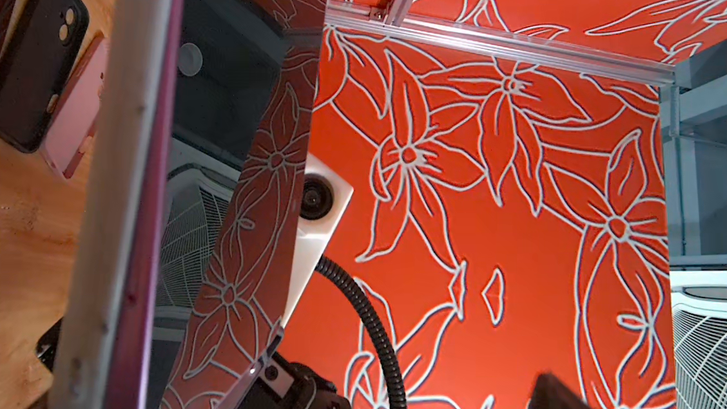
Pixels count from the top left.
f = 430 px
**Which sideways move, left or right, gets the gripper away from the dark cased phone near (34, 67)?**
right

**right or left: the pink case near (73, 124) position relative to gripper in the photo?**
left

